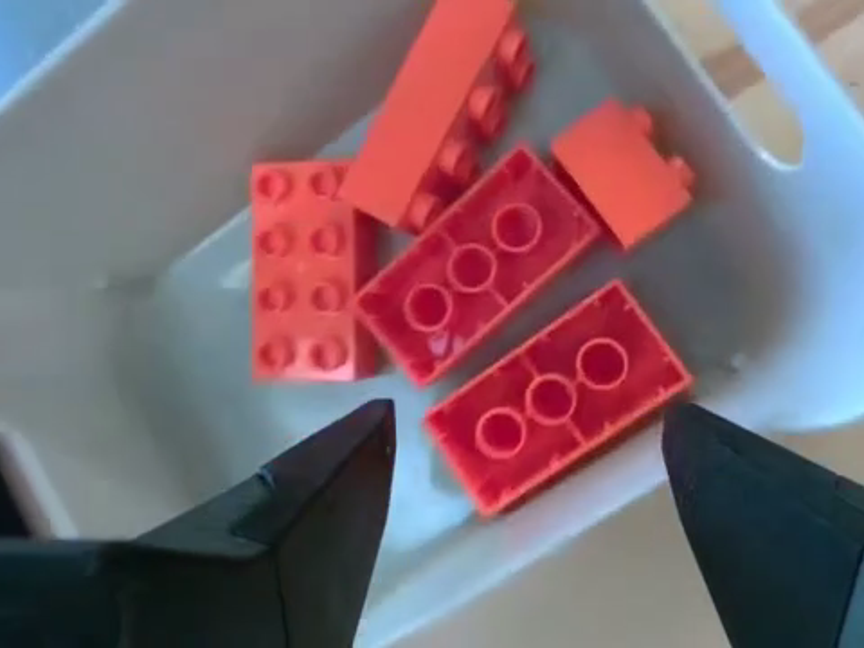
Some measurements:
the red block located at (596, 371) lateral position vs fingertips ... right: 2 cm
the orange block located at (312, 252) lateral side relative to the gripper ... left
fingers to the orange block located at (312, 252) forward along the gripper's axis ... 7 cm
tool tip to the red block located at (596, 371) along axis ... 4 cm
